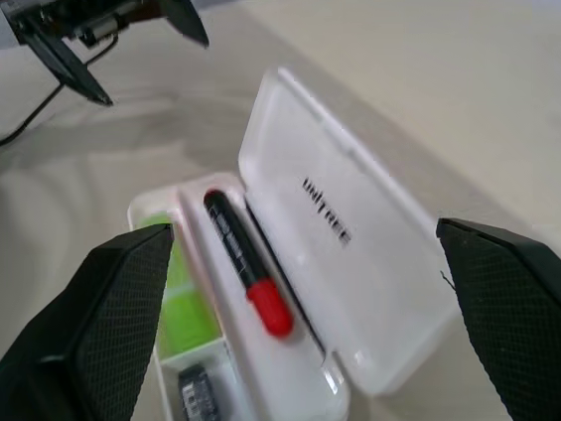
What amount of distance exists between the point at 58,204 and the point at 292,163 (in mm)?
193

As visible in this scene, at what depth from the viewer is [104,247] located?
7.6 centimetres

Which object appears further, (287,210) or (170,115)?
(170,115)

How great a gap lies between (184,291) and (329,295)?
84mm

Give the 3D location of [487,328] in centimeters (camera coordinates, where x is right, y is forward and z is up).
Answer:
(4.2, 8.0, -2.4)

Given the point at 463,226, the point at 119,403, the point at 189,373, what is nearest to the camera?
the point at 119,403

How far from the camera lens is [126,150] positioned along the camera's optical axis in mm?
356

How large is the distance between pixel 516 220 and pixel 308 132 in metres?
0.157

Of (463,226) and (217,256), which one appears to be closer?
(463,226)

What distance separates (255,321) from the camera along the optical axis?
0.220 meters

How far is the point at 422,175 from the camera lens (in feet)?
1.018

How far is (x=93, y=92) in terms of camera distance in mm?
235

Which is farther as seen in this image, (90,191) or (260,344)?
(90,191)

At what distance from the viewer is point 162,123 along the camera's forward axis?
1.265 feet

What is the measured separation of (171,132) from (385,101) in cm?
21.9

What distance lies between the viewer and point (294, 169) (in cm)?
25.0

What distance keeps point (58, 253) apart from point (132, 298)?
23.1 centimetres

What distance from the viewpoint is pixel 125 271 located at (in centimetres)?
7.1

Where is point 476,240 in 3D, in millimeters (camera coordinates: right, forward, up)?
(43, 86, -7)

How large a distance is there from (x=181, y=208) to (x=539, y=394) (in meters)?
0.257

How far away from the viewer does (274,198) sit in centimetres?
27.3

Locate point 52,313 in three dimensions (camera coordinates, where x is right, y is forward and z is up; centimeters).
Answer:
(-3.6, 6.0, -1.6)

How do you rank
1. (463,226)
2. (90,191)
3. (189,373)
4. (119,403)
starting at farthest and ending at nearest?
(90,191) → (189,373) → (463,226) → (119,403)
